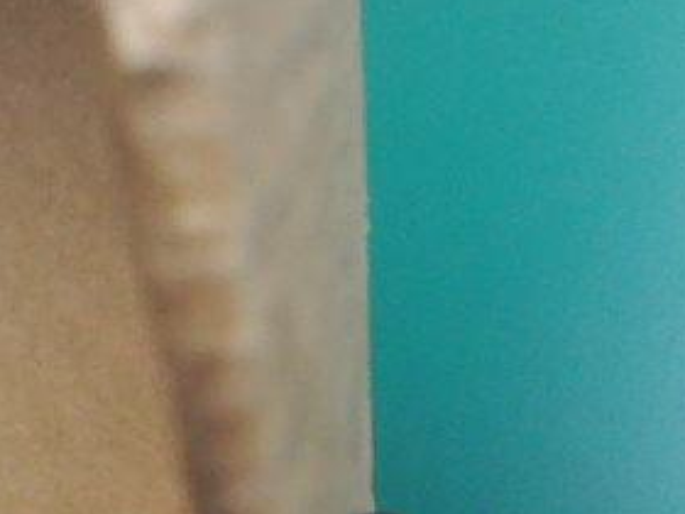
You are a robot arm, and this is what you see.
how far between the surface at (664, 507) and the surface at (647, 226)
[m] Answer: 0.093
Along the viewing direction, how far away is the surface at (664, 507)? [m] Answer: 0.365
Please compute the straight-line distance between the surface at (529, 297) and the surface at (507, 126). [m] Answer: 0.069
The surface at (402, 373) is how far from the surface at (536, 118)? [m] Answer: 0.104
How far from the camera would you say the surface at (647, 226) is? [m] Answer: 0.403
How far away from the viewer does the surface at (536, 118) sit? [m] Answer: 0.437
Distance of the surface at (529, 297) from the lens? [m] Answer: 0.410
